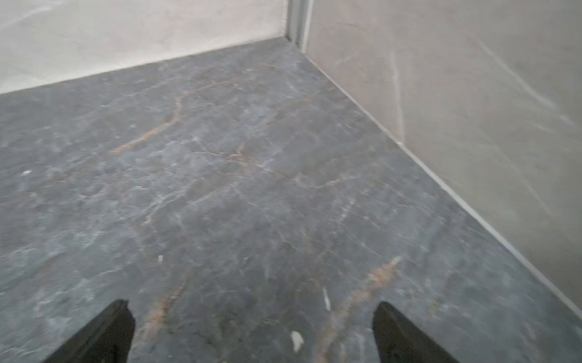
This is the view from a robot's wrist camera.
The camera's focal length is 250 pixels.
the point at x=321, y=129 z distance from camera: 0.294 metres.
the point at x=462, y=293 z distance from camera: 0.204 metres.
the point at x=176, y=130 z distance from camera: 0.269 metres.
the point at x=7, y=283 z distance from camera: 0.157 metres.
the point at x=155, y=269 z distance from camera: 0.179 metres.
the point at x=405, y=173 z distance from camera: 0.267 metres.
